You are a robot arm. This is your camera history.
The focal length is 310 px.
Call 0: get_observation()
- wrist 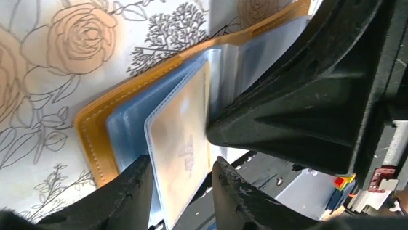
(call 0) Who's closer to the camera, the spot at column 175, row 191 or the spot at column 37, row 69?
the spot at column 37, row 69
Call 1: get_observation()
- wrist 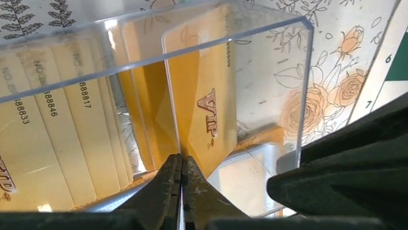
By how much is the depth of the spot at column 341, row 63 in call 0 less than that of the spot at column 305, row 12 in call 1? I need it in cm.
6.1 centimeters
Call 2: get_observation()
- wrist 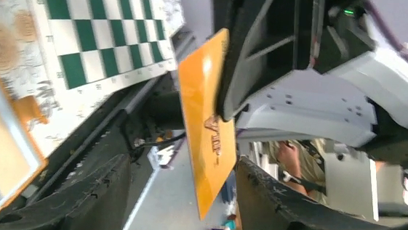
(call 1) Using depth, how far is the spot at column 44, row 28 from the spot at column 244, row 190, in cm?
15.9 centimeters
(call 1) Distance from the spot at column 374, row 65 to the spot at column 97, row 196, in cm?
20.9 centimeters
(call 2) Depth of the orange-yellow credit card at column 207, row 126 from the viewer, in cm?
14.8 centimeters
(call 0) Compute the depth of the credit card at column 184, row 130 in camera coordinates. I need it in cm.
16.3 centimeters
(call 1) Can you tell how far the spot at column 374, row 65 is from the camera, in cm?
23.2 centimeters
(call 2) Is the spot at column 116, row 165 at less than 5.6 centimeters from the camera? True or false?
false
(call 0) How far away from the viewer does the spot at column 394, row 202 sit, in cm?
126.9 centimeters
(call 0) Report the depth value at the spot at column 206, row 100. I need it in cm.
17.3 centimeters
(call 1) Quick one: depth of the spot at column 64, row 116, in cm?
13.6 centimeters
